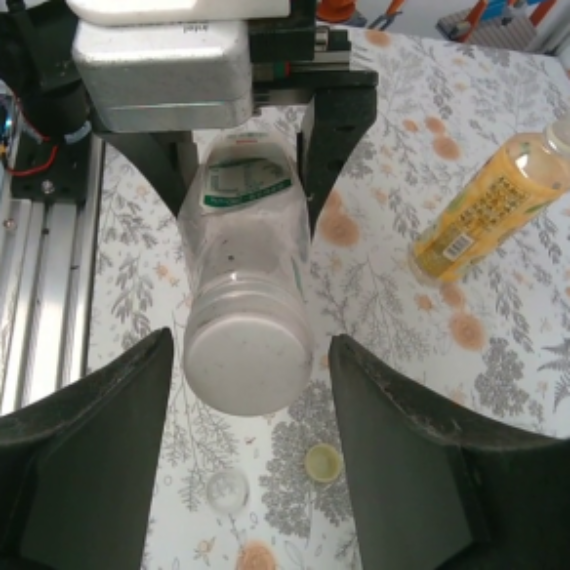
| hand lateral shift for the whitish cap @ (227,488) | 2.1 cm left. |
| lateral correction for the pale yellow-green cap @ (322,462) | 5.9 cm right. |
